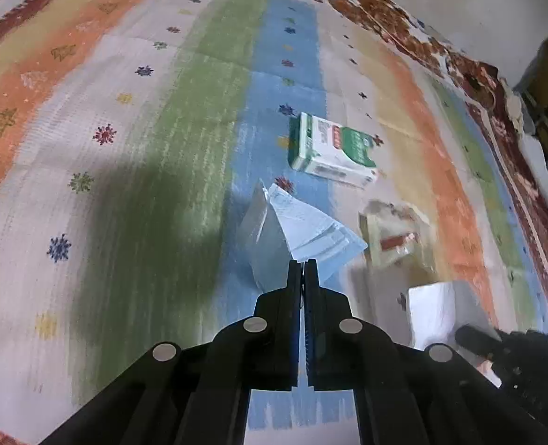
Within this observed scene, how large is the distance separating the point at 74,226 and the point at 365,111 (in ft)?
1.410

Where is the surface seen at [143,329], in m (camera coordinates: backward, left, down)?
(-0.182, 0.095, 0.078)

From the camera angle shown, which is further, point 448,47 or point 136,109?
point 448,47

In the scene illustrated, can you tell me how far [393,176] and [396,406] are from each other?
1.227ft

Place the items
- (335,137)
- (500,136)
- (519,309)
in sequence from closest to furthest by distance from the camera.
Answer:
(335,137) → (519,309) → (500,136)

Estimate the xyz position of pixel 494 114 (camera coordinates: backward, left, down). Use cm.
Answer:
(-82.4, -86.2, -41.5)

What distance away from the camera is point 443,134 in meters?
0.542

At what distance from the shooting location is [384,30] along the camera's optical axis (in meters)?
0.703

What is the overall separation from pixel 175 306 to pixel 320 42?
52.9 centimetres

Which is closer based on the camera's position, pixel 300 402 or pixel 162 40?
pixel 300 402

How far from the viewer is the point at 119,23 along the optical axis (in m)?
0.307

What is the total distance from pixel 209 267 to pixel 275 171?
12.9 centimetres

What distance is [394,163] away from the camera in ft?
1.290

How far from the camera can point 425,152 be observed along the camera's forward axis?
0.456 metres

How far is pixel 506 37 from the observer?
29.01 inches

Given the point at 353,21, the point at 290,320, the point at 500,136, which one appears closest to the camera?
the point at 290,320

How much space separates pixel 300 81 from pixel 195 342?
372 mm

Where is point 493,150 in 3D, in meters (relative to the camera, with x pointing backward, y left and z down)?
(-0.688, -0.686, -0.215)

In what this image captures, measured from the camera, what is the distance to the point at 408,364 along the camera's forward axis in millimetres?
66

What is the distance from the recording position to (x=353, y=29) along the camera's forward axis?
602 mm

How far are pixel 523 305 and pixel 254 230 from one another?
571 mm

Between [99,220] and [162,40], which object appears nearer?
[99,220]

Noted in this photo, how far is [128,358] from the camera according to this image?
16.7 centimetres
